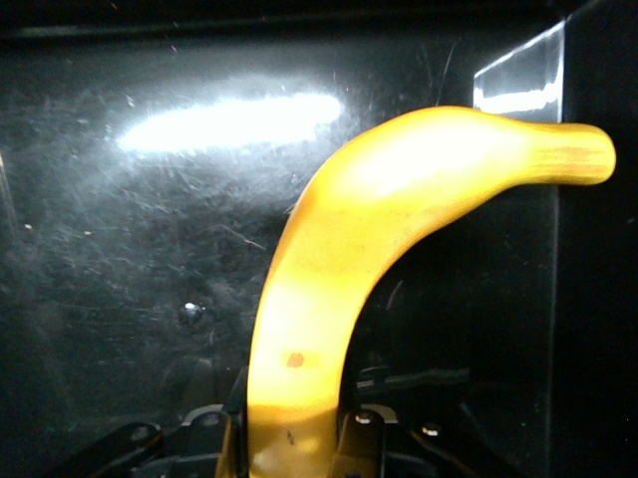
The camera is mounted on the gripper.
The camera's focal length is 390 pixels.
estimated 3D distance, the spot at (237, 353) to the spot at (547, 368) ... 13.2 centimetres
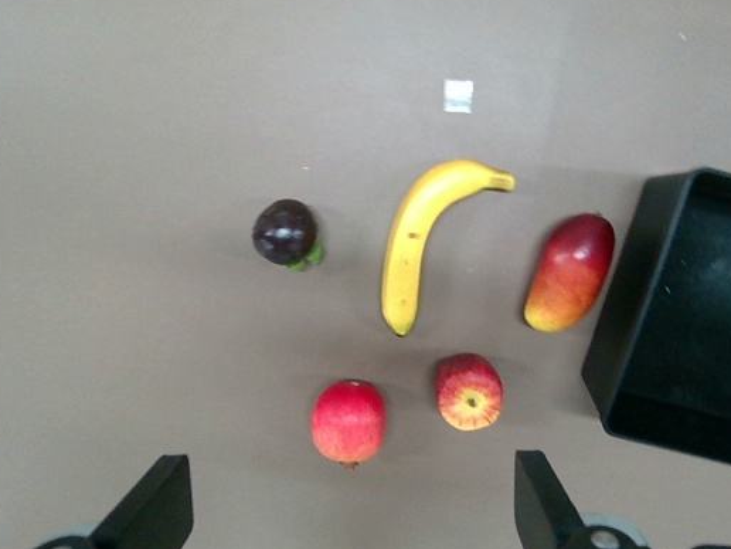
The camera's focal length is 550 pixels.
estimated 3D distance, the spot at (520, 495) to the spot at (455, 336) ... 42.8 centimetres
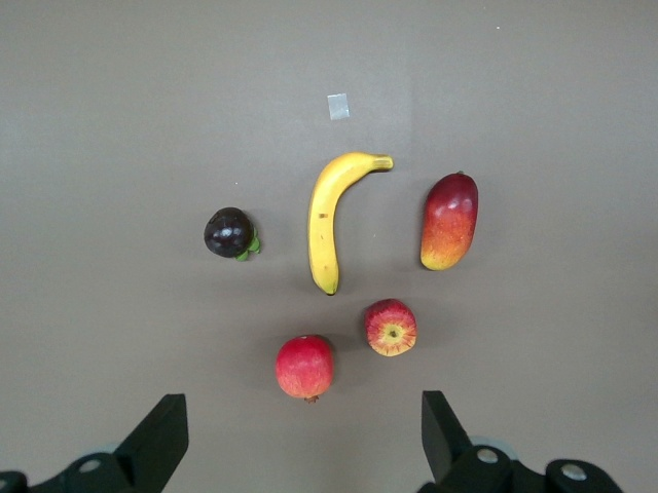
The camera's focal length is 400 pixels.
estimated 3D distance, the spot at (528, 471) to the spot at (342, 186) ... 40.2 centimetres
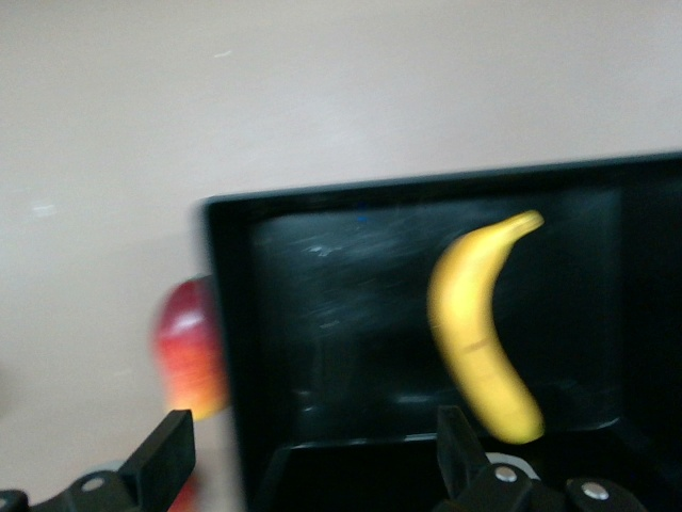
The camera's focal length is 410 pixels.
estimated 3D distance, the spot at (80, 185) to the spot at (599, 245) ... 44.8 centimetres
